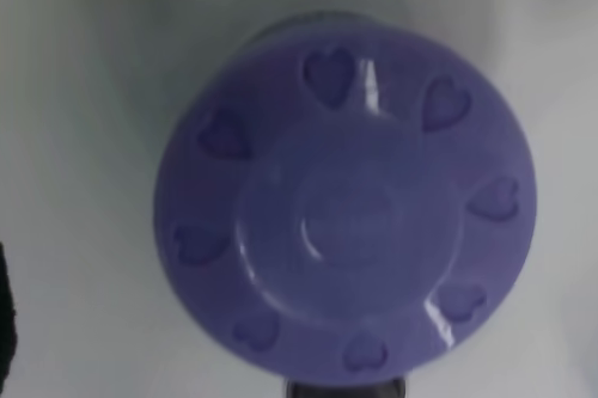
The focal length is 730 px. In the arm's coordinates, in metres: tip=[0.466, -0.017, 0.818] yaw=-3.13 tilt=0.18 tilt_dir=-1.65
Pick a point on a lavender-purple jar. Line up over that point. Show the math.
Lavender-purple jar: at (345, 213)
Going straight down, the gripper lands at: (310, 258)
Error right in the picture ≈ 0.006 m
Error up in the picture ≈ 0.009 m
Picture right, in the arm's axes = (cos(yaw), sin(yaw)) = (cos(-3.13), sin(-3.13)) = (-1.000, -0.012)
Picture up, in the arm's axes = (-sin(yaw), cos(yaw)) = (0.012, -1.000)
Move = error right · picture right + error up · picture up = 0.006 · (-1.000, -0.012) + 0.009 · (0.012, -1.000) = (-0.006, -0.009) m
Goal = tip + move = (0.466, -0.017) + (-0.006, -0.009) = (0.460, -0.026) m
Distance to move = √((-0.006)² + (-0.009)²) = 0.011 m
Already lined up (within 0.02 m)? 0.011 < 0.02, so yes
